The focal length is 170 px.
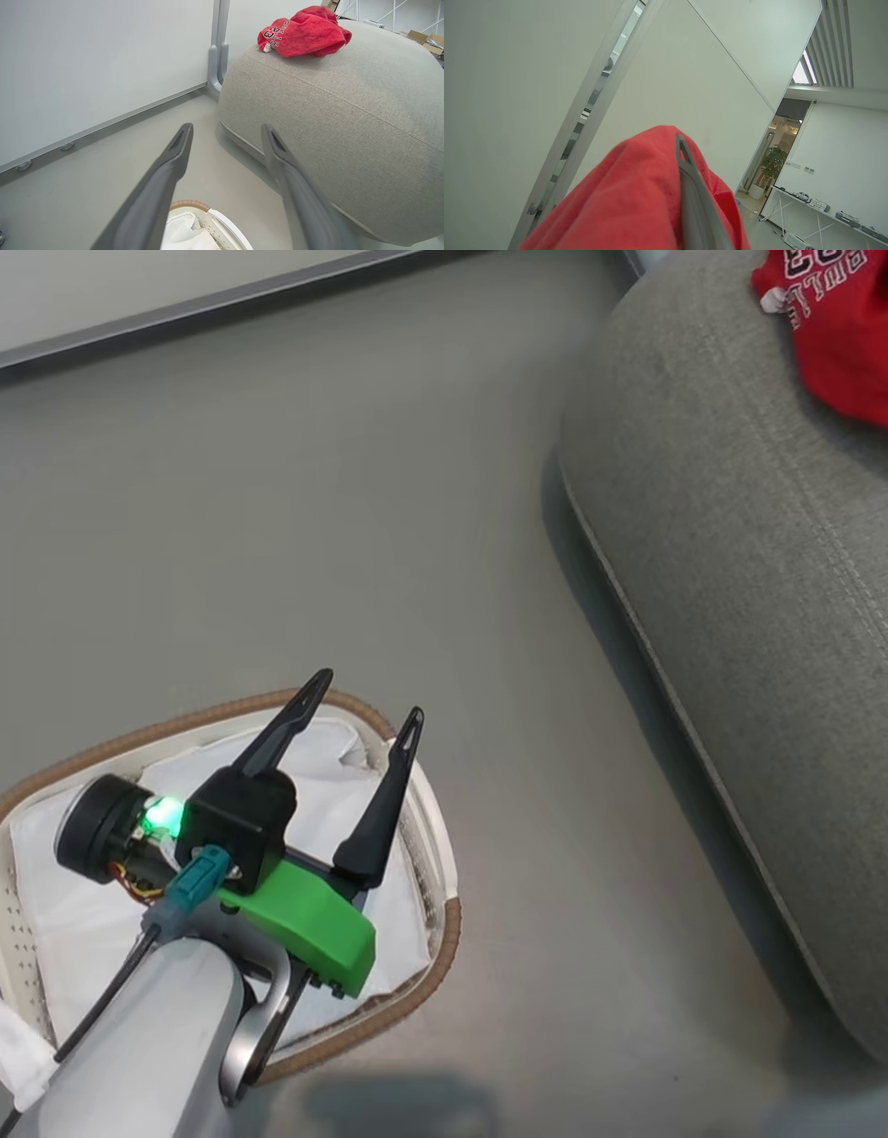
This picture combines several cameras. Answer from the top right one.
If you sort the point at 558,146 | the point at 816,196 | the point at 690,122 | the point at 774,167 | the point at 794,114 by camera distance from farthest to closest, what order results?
the point at 774,167 > the point at 794,114 > the point at 816,196 > the point at 690,122 > the point at 558,146

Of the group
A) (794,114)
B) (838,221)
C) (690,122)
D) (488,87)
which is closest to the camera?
(488,87)

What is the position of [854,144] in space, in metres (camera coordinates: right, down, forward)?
(2.944, 0.320, 2.520)

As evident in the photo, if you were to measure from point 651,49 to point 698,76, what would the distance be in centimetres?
21.6

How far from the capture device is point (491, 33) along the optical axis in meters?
0.315

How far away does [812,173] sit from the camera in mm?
2790

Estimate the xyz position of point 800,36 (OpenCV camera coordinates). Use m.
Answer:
(0.845, -0.553, 1.028)

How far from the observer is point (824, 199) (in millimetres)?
2557

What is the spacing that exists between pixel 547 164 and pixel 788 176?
3702 millimetres

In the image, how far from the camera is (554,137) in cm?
44.7

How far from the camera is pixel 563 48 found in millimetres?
395

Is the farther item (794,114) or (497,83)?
(794,114)

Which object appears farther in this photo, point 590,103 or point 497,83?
point 590,103

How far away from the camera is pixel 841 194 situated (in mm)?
2442

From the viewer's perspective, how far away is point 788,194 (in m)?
2.880

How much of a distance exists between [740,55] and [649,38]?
453 millimetres

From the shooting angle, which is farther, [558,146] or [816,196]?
[816,196]

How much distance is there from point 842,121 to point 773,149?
1.587 meters

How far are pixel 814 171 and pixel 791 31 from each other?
287.6cm

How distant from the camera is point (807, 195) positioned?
107.34 inches

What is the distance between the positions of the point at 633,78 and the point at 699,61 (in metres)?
0.275

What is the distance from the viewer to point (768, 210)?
10.052 ft

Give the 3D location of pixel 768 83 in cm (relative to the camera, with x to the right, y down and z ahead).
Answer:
(57.8, -23.3, 94.9)
